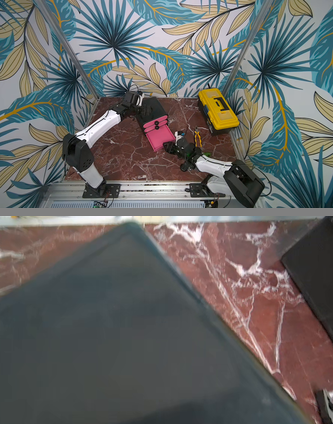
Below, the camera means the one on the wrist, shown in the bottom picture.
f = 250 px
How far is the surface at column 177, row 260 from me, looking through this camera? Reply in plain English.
The camera is 429 mm from the surface at column 177, row 260.
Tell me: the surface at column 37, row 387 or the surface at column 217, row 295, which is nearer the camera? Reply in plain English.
Closer: the surface at column 37, row 387
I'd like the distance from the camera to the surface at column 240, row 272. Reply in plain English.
473 mm.
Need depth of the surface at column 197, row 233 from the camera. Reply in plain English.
Roughly 469 mm from the viewpoint.
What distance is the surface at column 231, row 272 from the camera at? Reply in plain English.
It's about 464 mm away.
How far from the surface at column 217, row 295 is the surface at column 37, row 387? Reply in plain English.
Around 357 mm.
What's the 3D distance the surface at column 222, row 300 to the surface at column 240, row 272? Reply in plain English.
73 mm or so.
